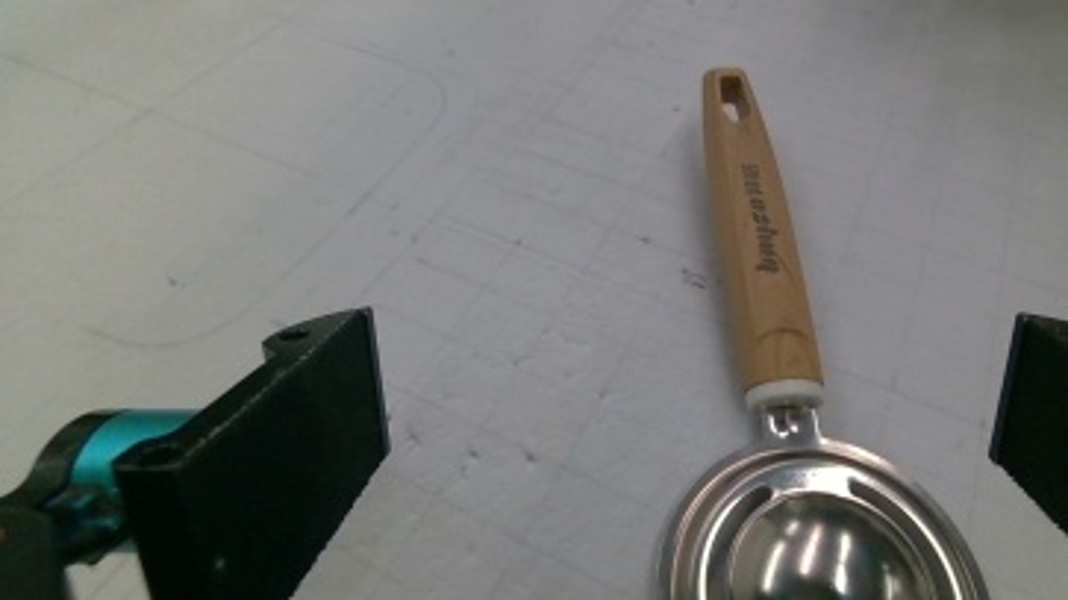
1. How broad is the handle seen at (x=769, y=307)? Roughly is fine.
Probably around 2 centimetres.
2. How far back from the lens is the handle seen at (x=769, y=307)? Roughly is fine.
The depth is 17 centimetres.
